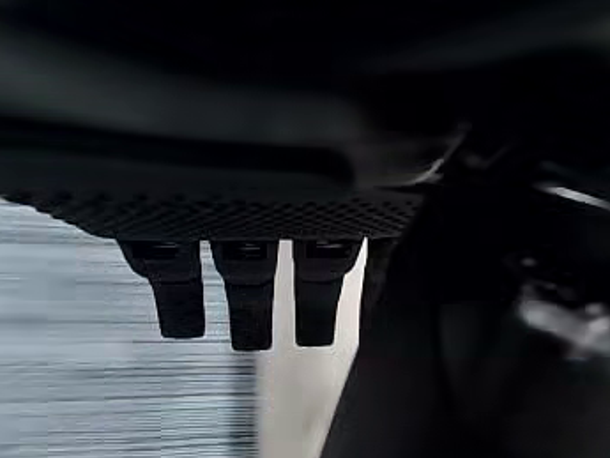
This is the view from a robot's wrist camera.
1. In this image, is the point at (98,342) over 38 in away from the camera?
no
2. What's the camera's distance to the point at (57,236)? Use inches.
I'd say 24.7 in.
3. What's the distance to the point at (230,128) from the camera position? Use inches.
The camera is 2.5 in from the point at (230,128).
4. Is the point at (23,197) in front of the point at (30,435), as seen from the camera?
yes
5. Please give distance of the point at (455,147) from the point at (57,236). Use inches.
Straight line: 25.3 in.
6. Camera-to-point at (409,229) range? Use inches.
That's 2.9 in.
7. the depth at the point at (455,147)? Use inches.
Looks like 2.5 in.
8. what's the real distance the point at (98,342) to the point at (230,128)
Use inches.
Roughly 23.7 in.
